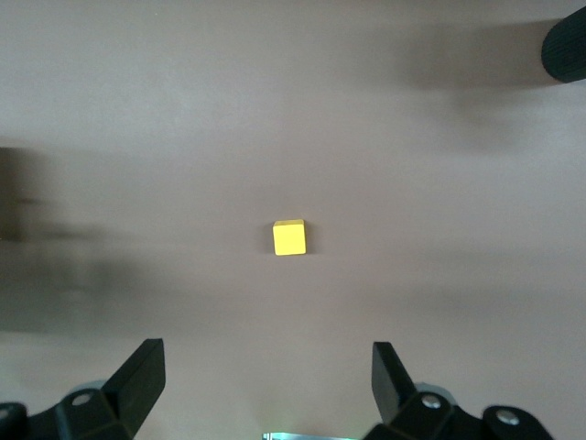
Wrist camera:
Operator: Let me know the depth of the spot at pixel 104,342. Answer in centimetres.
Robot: 69.4 cm
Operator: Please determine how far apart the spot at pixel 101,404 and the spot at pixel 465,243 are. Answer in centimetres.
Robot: 61.3 cm
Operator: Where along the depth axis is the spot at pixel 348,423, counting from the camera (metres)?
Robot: 0.691 m
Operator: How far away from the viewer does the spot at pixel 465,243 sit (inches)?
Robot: 24.0 in
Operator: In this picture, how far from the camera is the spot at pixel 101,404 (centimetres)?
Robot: 10.9 cm
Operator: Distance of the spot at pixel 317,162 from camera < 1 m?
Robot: yep
